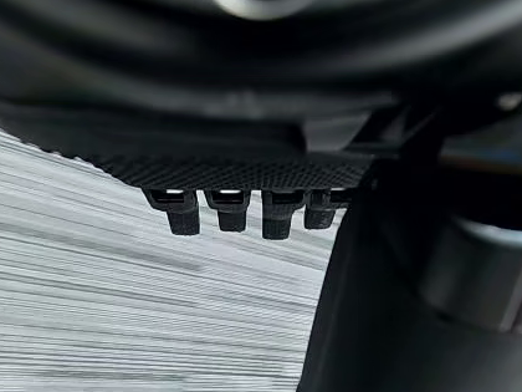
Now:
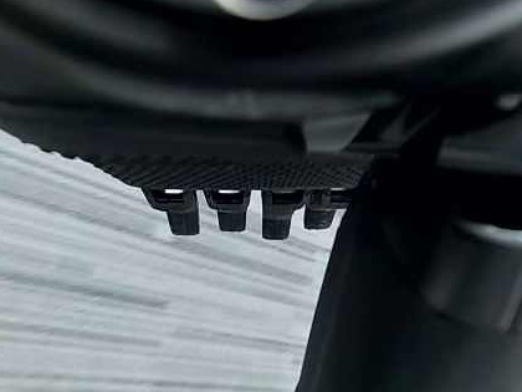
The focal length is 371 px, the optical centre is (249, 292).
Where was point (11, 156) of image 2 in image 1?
hidden
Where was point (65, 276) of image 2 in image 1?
[107, 238]
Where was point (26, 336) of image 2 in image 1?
[75, 294]
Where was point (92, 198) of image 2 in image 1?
hidden
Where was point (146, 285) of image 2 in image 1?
[181, 247]
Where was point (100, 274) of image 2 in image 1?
[138, 236]
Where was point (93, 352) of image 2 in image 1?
[136, 310]
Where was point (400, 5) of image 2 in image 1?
on the gripper
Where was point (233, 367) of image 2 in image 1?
[265, 328]
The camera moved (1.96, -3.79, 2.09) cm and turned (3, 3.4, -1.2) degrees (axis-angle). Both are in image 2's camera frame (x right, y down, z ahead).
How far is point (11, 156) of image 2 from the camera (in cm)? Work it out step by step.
Same point in image 1: hidden, so can't triangulate
Estimated depth ≈ 56.5 cm
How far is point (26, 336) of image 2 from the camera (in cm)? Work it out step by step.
Same point in image 1: (75, 294)
Lens distortion: small
Without the rotation = (75, 294) rotated by (-3, -3.4, 1.2) degrees = (47, 310)
Disparity in y = 310 - 336 = -26 px
Pixels from centre = 310 - 292 = 18 px
Depth = (focal length · move down - pixels from centre · move ahead) / disparity = (371 · (-3.79) - 18 · 2.09) / (-26) = (-1406.09 - 37.62) / (-26) = -1443.71 / (-26) = 55.5 cm
